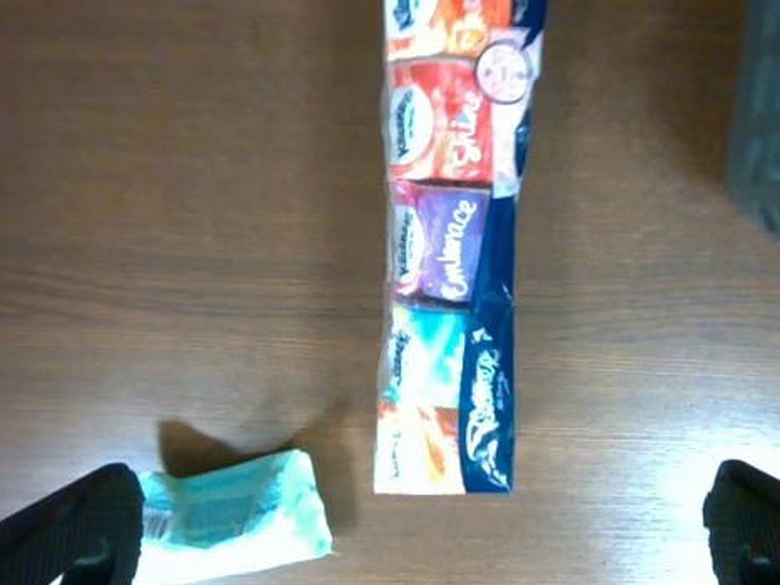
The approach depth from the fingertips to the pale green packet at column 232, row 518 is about 6.0in.
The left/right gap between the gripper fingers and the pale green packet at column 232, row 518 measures 4.7in to the left.
